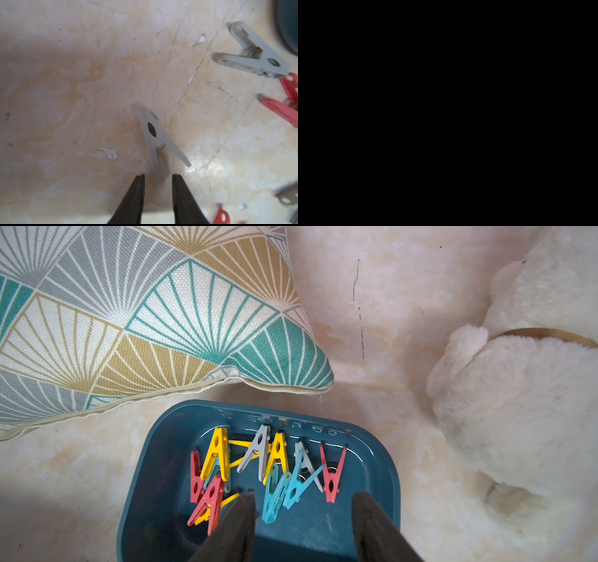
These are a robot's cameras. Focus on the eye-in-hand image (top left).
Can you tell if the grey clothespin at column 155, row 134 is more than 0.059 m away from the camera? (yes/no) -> Yes
